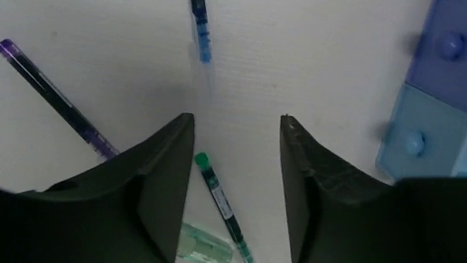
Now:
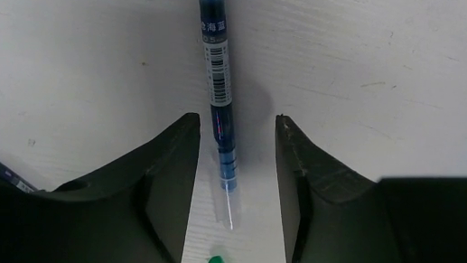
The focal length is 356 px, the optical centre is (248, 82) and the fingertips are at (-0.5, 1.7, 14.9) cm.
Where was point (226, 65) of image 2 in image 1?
out of view
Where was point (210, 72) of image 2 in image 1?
out of view
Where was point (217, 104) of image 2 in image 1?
out of view
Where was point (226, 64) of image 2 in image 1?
out of view
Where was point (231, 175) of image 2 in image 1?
[207, 45]
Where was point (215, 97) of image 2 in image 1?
out of view
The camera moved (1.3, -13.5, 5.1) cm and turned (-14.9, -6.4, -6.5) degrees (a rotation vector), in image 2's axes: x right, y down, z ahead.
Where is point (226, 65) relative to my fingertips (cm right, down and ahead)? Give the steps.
Same point in image 1: out of view, so can't triangulate
Estimated depth ≈ 14.7 cm
Right of the camera = (x − centre x) × depth ÷ focal length = (226 − 248) × 14.7 ÷ 356 = -0.9 cm
Down from the camera = (y − centre y) × depth ÷ focal length = (65 − 82) × 14.7 ÷ 356 = -0.7 cm
Offset = (right, down, depth) − fingertips = (-0.9, -0.7, 14.7) − (-0.5, 1.7, 14.9) = (-0.4, -2.4, -0.2) cm
Between the fingers? no
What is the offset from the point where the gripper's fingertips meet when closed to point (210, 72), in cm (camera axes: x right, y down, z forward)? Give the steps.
Same point in image 1: out of view, so can't triangulate
Estimated depth ≈ 14.8 cm
Right of the camera = (x − centre x) × depth ÷ focal length = (210 − 248) × 14.8 ÷ 356 = -1.6 cm
Down from the camera = (y − centre y) × depth ÷ focal length = (72 − 82) × 14.8 ÷ 356 = -0.4 cm
Offset = (right, down, depth) − fingertips = (-1.6, -0.4, 14.8) − (-0.5, 1.7, 14.9) = (-1.1, -2.1, -0.1) cm
Between the fingers? maybe
